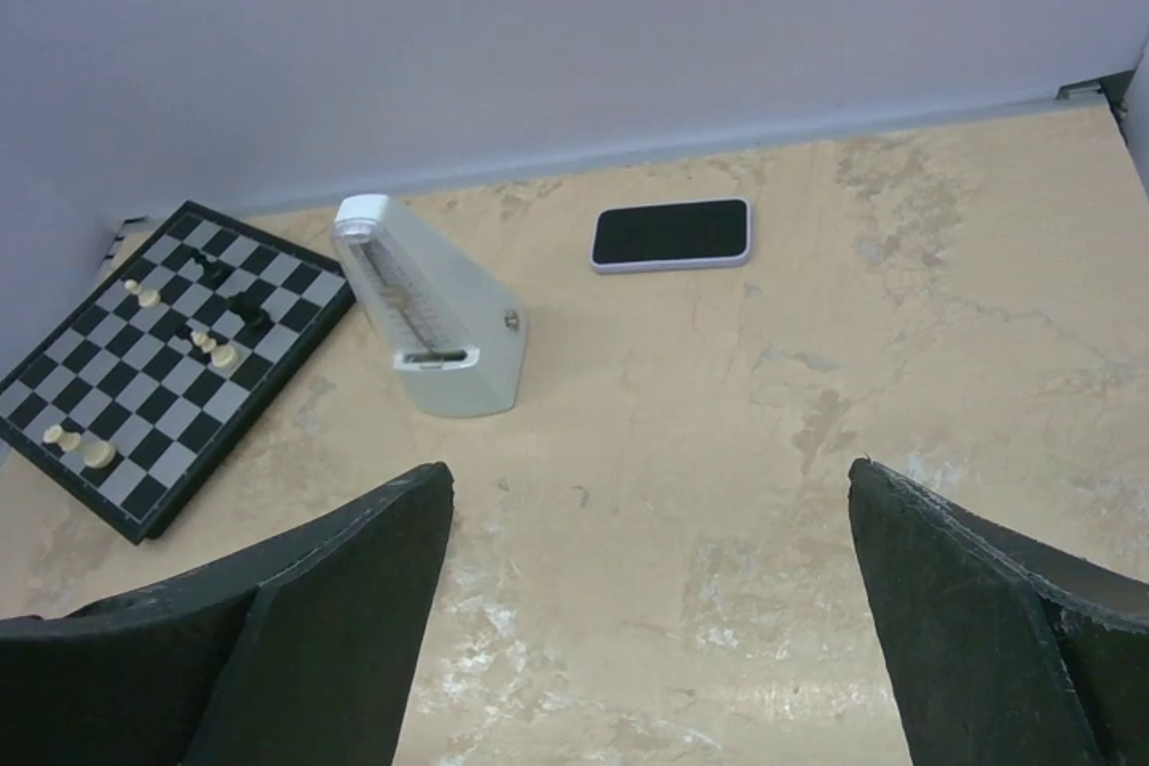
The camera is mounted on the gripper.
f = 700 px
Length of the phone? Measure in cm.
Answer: 14.8 cm
